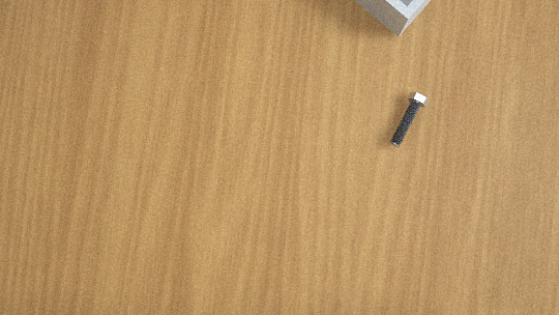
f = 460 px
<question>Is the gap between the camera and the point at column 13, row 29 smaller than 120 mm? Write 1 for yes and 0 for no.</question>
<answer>0</answer>
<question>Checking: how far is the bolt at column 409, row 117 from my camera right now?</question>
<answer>~162 mm</answer>
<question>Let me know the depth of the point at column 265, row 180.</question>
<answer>~169 mm</answer>
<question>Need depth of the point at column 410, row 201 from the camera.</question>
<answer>~165 mm</answer>
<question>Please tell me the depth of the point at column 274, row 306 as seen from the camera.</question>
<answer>~165 mm</answer>
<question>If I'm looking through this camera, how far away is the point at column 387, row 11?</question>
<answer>~159 mm</answer>
